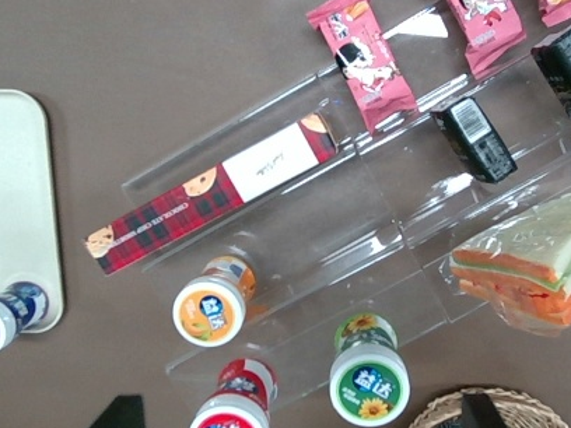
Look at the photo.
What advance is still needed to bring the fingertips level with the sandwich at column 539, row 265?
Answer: I'd say 177 millimeters.
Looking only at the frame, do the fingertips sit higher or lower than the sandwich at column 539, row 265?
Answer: The fingertips are lower in the frame.
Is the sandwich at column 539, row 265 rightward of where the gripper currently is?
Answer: yes
